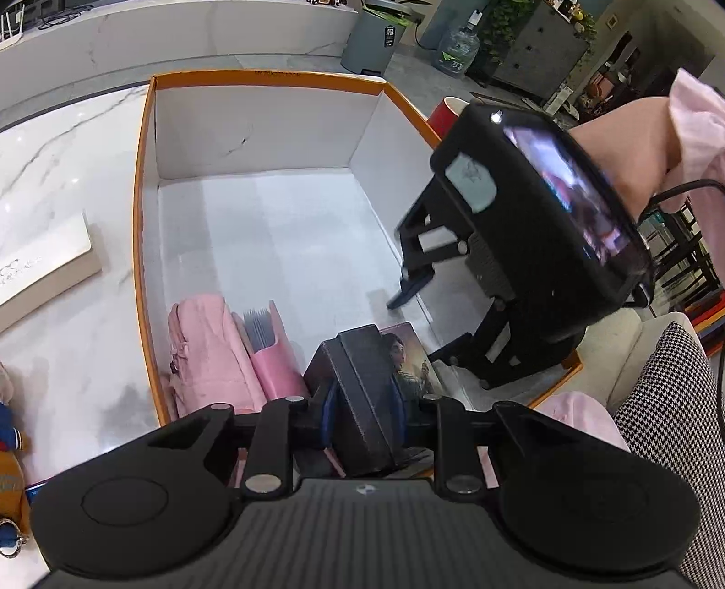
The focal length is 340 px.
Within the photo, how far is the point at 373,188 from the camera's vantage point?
324 mm

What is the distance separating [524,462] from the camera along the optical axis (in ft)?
0.22

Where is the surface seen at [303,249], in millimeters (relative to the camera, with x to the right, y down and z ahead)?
(-49, -38, 283)

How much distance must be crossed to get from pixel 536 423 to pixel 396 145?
0.27 metres

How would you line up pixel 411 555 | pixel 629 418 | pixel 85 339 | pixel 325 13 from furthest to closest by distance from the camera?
pixel 325 13, pixel 629 418, pixel 85 339, pixel 411 555

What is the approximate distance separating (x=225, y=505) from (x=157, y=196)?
277 millimetres

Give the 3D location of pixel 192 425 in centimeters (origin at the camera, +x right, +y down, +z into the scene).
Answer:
(-4.6, 3.5, 8.0)

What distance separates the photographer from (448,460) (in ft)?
0.22

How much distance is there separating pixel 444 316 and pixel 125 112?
0.43 metres

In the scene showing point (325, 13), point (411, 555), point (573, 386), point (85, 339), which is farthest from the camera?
point (325, 13)

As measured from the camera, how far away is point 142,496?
0.155 feet

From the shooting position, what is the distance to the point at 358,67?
4.672ft

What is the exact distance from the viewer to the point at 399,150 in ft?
0.94

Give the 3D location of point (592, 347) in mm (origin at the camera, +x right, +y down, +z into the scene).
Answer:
(295, 66, 365)

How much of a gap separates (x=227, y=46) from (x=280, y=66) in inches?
10.78

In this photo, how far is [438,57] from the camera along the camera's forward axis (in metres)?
1.94

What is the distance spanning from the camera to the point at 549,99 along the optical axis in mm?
2608

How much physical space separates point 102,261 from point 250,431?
0.22 m

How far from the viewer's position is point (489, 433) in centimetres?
8.9

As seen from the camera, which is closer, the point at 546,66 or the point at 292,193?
the point at 292,193

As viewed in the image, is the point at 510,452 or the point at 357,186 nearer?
the point at 510,452

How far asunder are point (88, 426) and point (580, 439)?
0.818 ft

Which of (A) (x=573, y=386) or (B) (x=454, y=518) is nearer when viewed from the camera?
(B) (x=454, y=518)
